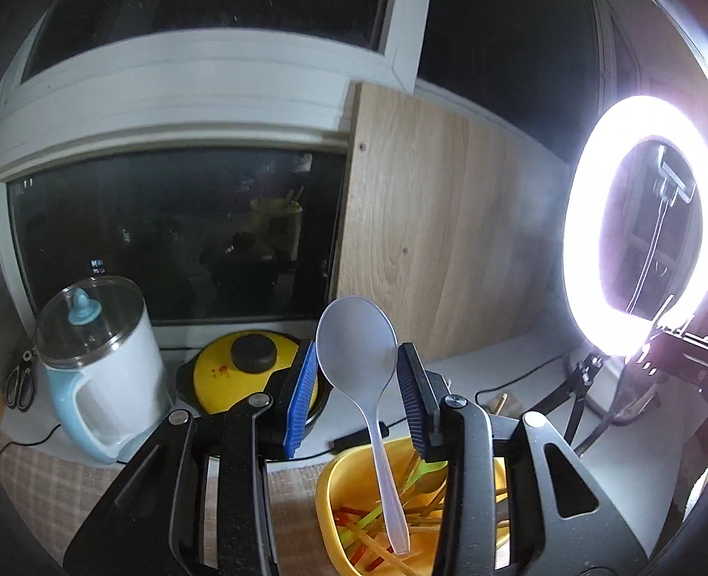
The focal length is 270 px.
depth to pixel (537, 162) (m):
0.408
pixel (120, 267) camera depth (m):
0.310
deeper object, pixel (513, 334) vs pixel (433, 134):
pixel (513, 334)
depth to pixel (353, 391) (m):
0.114
